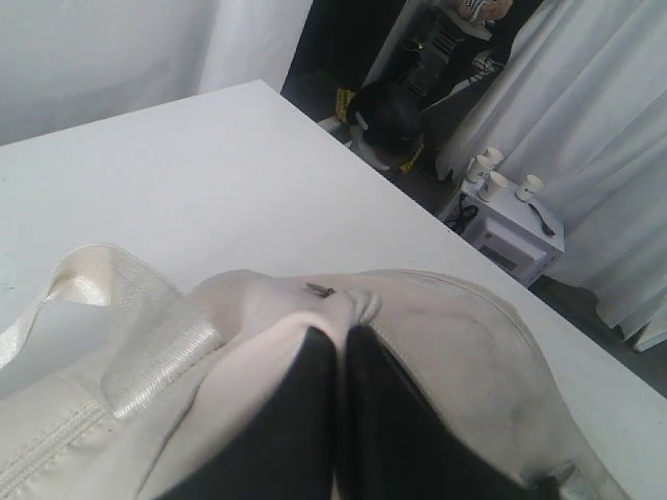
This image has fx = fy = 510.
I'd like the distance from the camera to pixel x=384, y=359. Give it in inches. 3.8 in
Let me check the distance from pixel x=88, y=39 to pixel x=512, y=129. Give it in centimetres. 176.7 cm
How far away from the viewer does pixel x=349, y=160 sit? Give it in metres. 0.669 m
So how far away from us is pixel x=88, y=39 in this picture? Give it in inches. 20.8 in
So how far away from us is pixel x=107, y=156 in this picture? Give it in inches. 19.5 in
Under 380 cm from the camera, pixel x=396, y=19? yes
